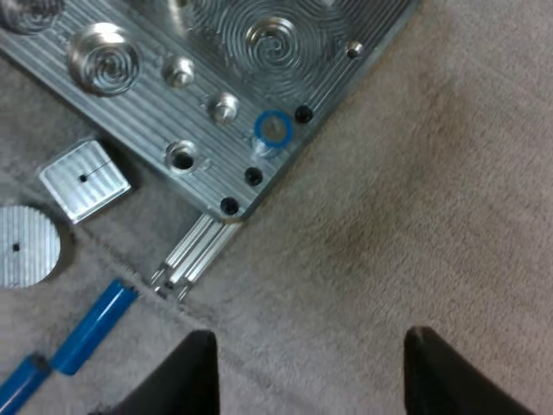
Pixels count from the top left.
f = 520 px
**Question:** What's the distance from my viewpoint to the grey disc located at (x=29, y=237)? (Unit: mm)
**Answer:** 311 millimeters.

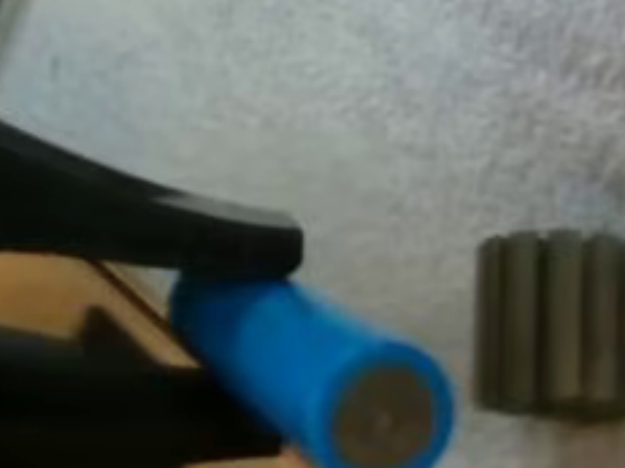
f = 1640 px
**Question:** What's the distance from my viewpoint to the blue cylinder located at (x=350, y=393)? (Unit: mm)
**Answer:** 190 millimeters.

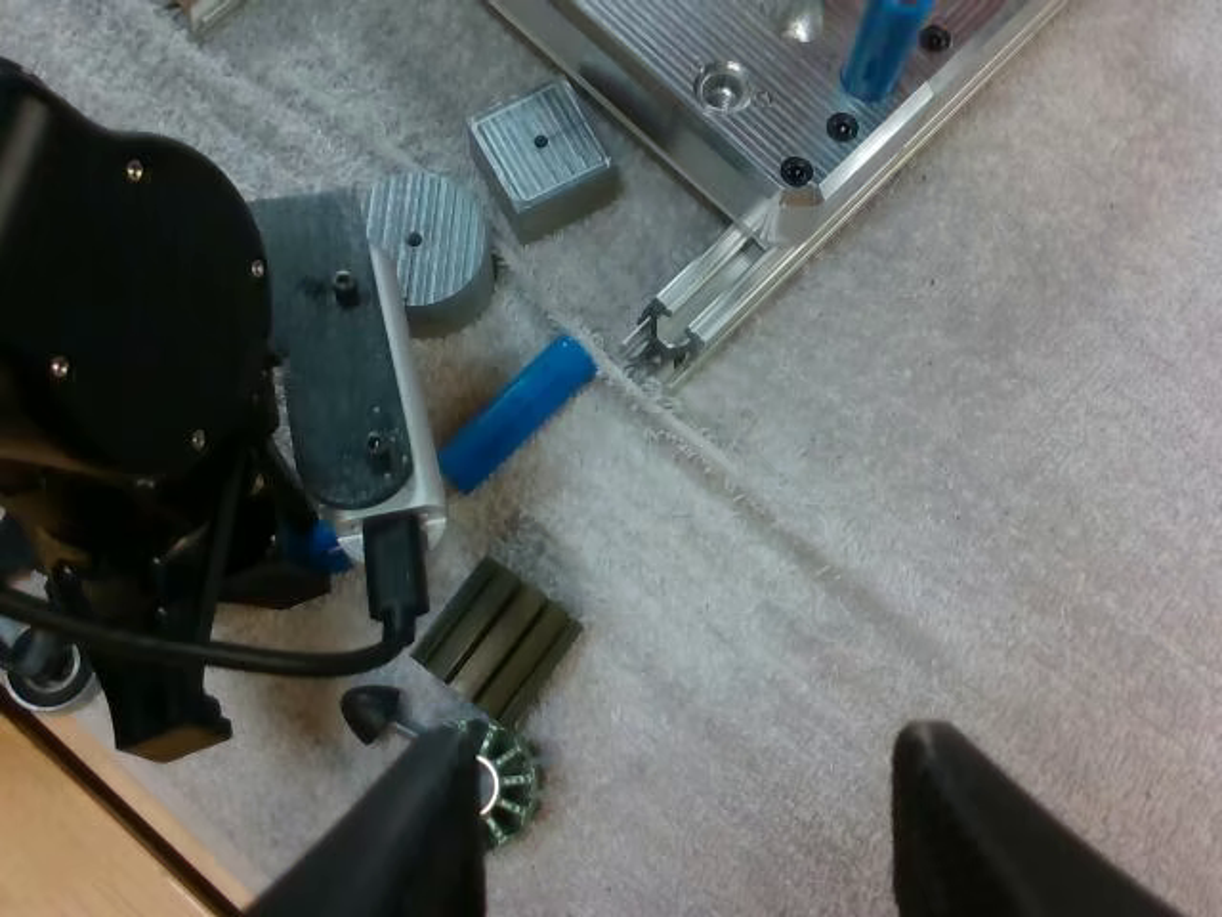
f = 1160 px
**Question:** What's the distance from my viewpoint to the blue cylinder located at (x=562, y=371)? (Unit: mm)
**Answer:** 399 millimeters.

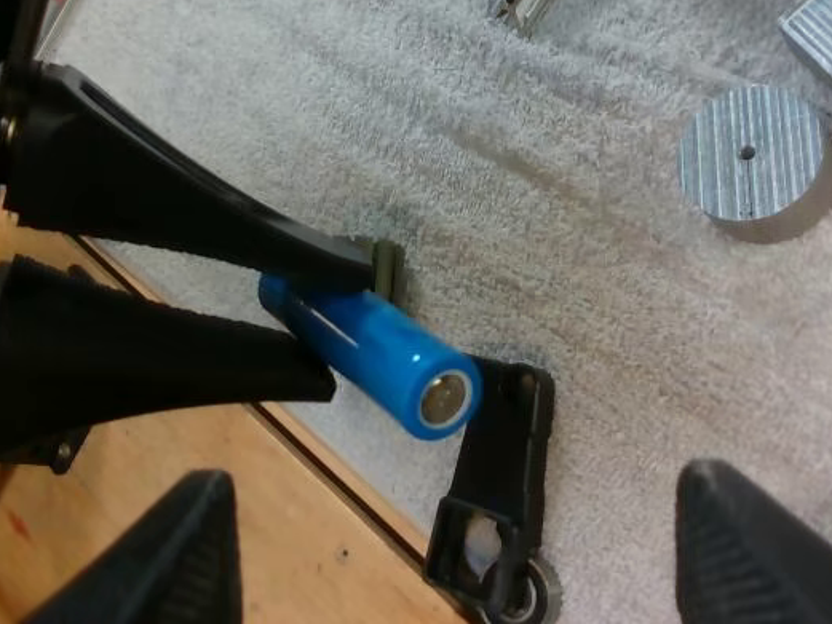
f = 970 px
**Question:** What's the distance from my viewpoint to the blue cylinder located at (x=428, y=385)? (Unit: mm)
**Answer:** 182 millimeters.

